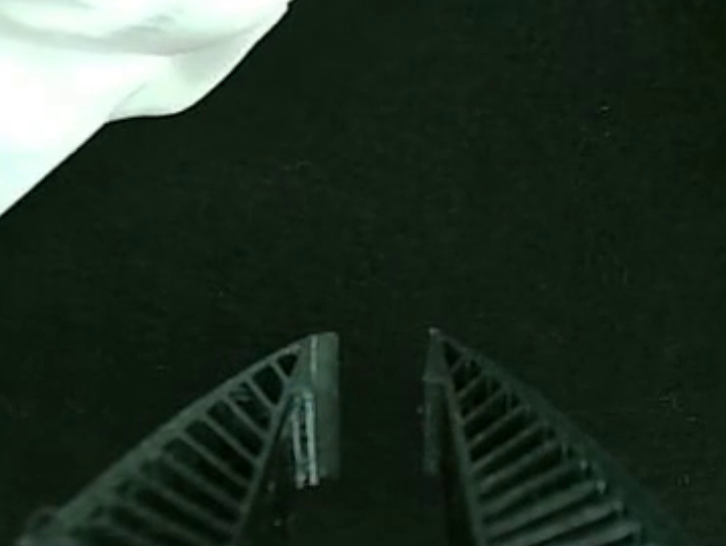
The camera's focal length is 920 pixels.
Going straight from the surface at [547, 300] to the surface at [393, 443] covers 6.3 centimetres.
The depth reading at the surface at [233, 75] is 21.7 centimetres.
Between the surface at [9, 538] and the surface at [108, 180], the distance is 12.1 centimetres.
